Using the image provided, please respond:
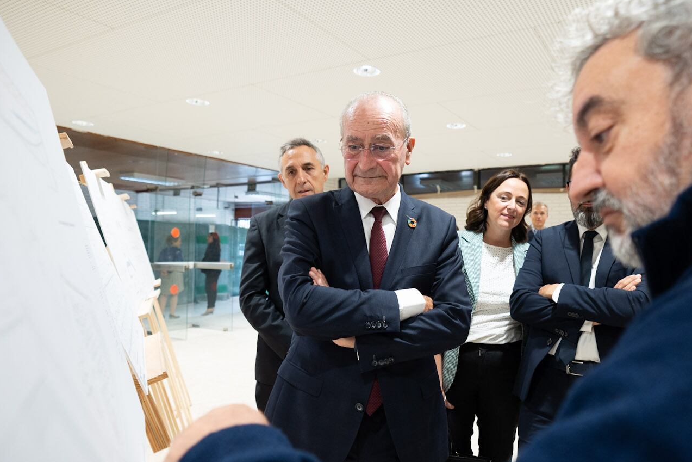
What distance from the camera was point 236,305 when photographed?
7405mm

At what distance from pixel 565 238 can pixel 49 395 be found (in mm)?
1915

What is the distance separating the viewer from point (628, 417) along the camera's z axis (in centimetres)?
30

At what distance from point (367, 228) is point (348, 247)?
0.34 feet

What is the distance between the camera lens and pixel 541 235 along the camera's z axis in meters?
2.04

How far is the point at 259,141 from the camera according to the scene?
6632 millimetres

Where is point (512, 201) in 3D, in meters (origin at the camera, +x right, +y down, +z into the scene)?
(0.78, -0.14, 2.17)

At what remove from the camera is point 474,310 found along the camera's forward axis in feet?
7.00

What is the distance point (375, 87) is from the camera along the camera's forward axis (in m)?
4.46

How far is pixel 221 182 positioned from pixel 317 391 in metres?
7.30

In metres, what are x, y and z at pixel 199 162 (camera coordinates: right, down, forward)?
(-2.23, -1.06, 7.82)

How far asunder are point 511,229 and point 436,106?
118 inches

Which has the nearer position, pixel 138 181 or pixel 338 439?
pixel 338 439

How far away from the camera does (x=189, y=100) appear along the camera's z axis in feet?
16.5

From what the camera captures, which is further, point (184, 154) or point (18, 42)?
point (184, 154)

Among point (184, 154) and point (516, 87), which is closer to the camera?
point (516, 87)

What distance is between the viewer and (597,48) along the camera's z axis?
641 millimetres

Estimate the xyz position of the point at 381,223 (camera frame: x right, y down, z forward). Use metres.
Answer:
(0.12, -0.02, 1.48)

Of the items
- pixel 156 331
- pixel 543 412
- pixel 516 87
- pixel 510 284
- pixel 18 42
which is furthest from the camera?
pixel 516 87

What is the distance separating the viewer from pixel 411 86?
4.39 m

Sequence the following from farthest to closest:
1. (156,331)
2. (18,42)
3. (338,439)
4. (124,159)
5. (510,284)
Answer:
(124,159) → (18,42) → (156,331) → (510,284) → (338,439)

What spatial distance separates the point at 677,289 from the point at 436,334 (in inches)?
36.1

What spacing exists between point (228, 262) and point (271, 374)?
472 cm
